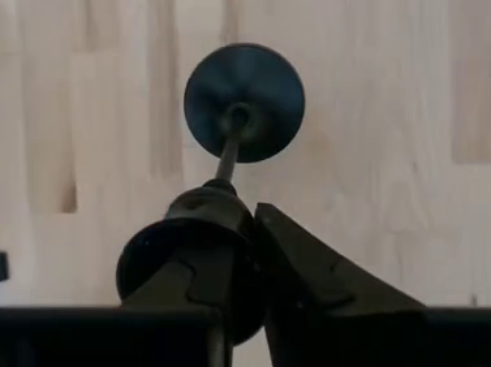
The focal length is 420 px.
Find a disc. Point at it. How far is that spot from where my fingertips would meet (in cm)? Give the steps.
Where the fingertips would meet: pixel (240, 221), depth ~ 10.9 cm
Disc: pixel (244, 80), depth ~ 21.1 cm
Forward = object depth - fingertip depth = 21.1 - 10.9 = 10.2 cm
Right of the fingertips ~ 1.2 cm
Down from the fingertips ~ -5.3 cm
Distance = sqrt(forward**2 + right**2 + down**2) = sqrt(10.2**2 + 1.2**2 + (-5.3)**2) = 11.6 cm
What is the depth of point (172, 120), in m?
0.33
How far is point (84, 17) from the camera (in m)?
0.34
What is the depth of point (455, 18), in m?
0.27
